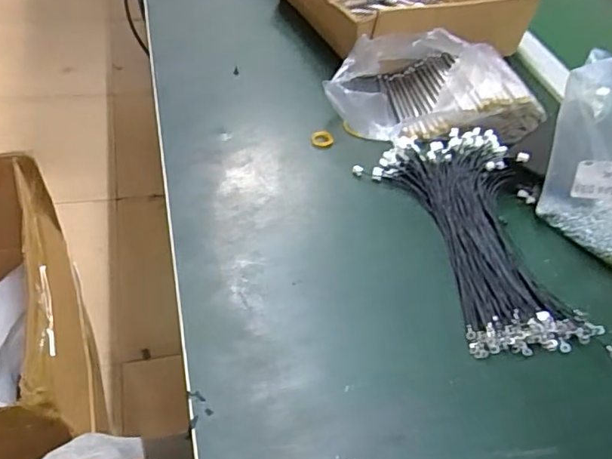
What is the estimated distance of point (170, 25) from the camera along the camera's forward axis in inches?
23.44

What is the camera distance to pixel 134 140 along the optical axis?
1550 mm

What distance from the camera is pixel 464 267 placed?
0.382 metres

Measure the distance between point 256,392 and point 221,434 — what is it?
31 mm

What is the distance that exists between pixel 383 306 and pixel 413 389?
5.8 cm

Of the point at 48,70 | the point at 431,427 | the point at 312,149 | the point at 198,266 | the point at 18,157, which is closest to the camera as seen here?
the point at 431,427

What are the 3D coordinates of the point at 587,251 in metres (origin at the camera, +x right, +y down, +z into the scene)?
(0.210, 0.017, 0.413)

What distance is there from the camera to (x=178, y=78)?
0.528m

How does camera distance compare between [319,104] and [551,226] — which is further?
[319,104]

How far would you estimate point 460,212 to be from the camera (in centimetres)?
42.1

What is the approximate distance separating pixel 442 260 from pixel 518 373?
0.090 m

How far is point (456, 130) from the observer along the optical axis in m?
0.465

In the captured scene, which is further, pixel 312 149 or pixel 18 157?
pixel 18 157

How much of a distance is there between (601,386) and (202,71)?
1.407 ft

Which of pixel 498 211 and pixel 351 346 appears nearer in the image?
pixel 351 346

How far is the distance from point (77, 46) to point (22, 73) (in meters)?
0.212

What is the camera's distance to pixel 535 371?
0.337 metres

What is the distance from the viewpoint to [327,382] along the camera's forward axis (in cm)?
31.6

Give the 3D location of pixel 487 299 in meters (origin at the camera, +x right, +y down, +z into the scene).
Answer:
(0.120, 0.046, 0.363)

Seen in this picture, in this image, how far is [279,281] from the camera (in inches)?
14.36

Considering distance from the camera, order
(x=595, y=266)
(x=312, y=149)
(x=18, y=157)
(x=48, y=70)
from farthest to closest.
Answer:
(x=48, y=70) → (x=18, y=157) → (x=312, y=149) → (x=595, y=266)

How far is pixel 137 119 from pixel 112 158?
0.624 feet

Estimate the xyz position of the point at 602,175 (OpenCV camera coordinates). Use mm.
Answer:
(206, -37, 387)
